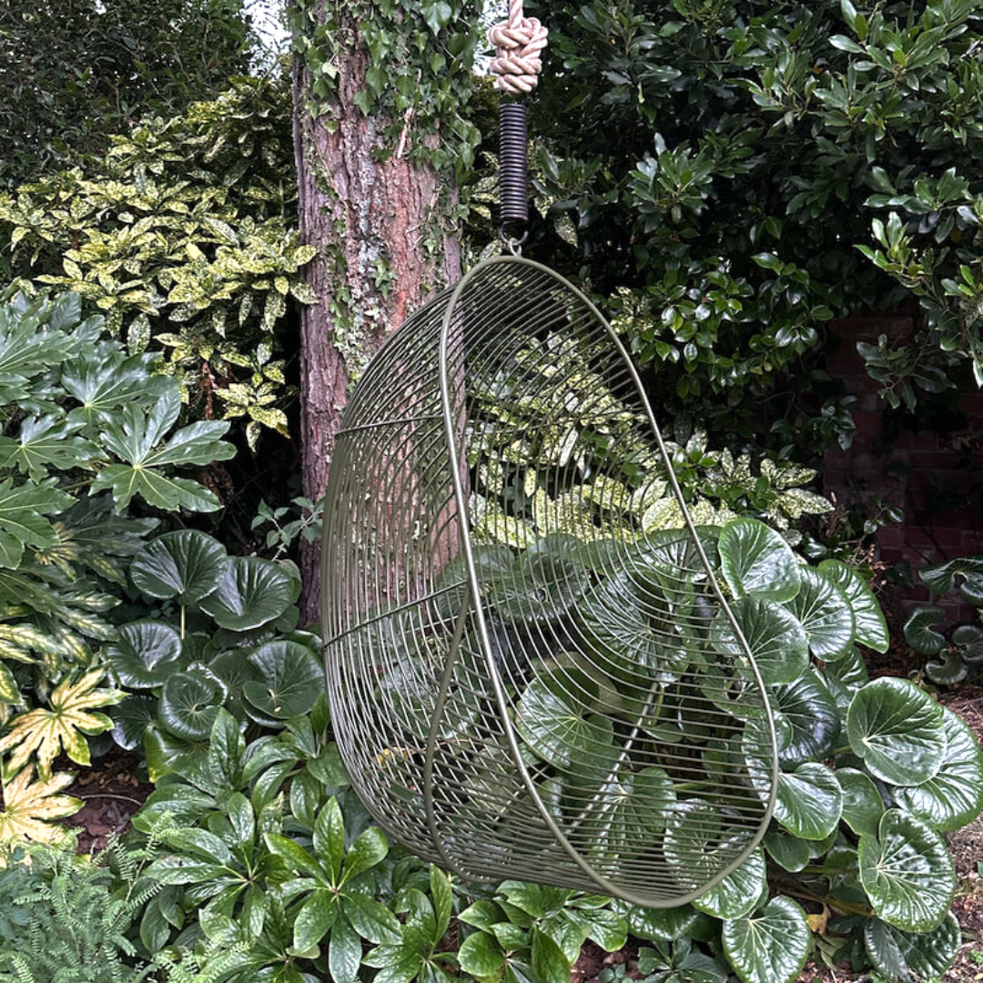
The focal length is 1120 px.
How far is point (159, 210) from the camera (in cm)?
307.0
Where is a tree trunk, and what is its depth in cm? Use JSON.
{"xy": [358, 256], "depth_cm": 273.0}
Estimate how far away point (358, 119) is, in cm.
265.3
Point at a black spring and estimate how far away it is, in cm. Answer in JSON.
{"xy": [513, 162], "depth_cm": 208.6}
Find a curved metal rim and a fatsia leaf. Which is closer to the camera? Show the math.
Curved metal rim: at (481, 624), depth ≈ 171.1 cm
Fatsia leaf: at (158, 453), depth ≈ 248.1 cm
Compare the depths: 171.1 < 248.1
Answer: curved metal rim
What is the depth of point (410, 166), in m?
2.692
